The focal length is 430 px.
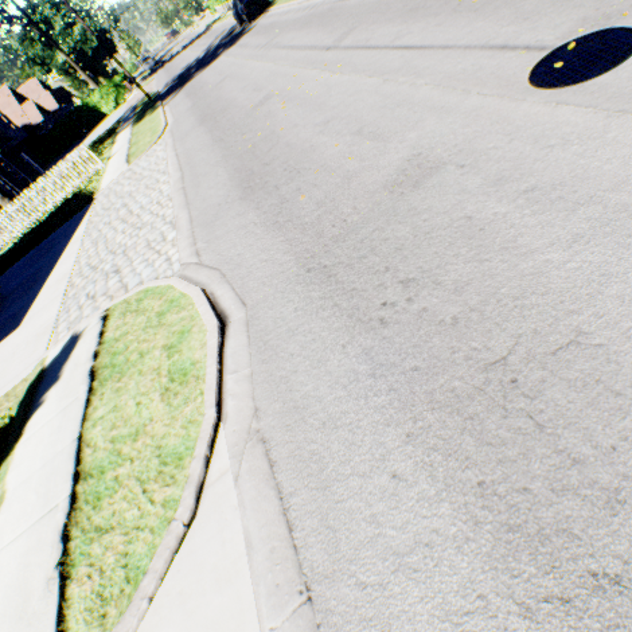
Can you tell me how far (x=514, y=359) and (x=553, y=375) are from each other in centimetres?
27

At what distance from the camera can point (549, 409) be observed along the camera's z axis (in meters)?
2.59

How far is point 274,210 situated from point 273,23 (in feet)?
64.0

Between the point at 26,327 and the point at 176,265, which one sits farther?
the point at 26,327

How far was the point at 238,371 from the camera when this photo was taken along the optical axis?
456 cm

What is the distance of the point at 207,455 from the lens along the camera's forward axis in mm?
3996

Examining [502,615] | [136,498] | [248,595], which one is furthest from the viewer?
[136,498]

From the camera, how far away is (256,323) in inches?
194

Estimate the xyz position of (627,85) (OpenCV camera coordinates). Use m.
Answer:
(3.01, -2.23, 3.80)

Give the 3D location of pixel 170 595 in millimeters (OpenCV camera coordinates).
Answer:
(-1037, 1978, 3381)

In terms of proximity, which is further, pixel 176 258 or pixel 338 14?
pixel 338 14

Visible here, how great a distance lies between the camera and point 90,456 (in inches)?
197

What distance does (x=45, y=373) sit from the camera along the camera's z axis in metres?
7.38

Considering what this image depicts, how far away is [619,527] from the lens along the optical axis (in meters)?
2.11

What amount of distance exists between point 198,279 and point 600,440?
545 centimetres

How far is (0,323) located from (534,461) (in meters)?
13.1

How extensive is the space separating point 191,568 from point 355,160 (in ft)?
16.7

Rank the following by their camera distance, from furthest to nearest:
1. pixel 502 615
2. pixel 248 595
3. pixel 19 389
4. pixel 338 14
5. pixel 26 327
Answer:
1. pixel 338 14
2. pixel 26 327
3. pixel 19 389
4. pixel 248 595
5. pixel 502 615

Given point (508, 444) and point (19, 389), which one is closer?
point (508, 444)

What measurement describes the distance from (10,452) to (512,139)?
7.47 m

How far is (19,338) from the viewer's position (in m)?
9.82

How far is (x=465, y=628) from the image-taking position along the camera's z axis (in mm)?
2254

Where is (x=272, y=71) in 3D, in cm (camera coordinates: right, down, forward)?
(-139, -788, 1315)
